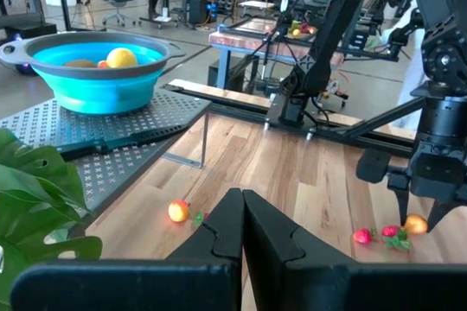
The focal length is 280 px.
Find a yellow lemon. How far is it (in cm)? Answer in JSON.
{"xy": [121, 57], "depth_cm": 40.5}
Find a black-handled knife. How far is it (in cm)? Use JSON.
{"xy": [77, 150], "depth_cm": 31.3}
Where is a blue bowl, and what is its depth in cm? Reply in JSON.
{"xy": [96, 91], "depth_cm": 35.6}
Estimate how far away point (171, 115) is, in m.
0.42
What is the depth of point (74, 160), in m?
0.31
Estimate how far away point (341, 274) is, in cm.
3.7
